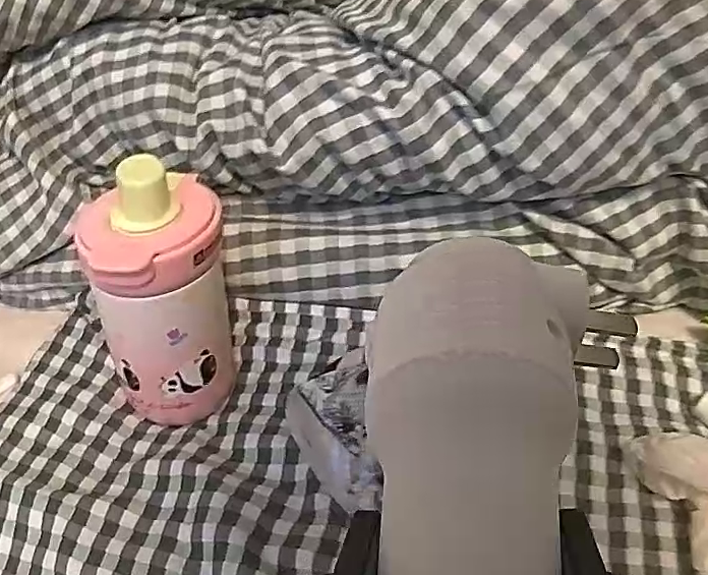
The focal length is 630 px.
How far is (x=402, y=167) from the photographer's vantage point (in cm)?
37.9

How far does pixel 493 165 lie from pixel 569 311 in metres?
0.268

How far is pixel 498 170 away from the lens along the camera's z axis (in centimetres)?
37.7

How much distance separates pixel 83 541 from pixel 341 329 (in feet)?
0.725

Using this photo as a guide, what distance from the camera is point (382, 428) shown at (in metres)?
0.112

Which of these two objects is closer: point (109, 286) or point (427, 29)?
point (109, 286)

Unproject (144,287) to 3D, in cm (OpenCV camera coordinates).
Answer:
(-10.9, -0.2, 31.3)

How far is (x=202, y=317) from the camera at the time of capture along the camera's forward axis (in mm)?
351

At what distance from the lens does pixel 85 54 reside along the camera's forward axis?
41.8 cm

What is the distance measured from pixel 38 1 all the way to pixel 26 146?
4.29 inches

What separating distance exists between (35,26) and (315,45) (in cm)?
21.6

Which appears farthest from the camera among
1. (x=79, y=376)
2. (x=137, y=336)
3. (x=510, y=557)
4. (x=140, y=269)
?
(x=79, y=376)

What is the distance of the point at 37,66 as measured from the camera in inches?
16.83

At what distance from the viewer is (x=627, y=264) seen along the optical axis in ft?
1.332

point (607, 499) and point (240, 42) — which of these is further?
point (240, 42)

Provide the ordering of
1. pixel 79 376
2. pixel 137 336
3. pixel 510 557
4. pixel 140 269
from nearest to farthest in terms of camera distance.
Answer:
1. pixel 510 557
2. pixel 140 269
3. pixel 137 336
4. pixel 79 376

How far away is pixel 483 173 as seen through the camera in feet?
1.242

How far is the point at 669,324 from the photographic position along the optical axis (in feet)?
1.383

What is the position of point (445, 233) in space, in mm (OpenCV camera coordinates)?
(61, -37, 421)

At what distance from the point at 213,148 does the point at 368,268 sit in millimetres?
134

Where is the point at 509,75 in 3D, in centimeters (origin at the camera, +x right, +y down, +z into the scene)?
(8.4, -12.3, 33.8)

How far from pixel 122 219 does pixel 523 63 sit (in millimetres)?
235

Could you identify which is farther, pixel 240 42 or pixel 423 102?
pixel 240 42
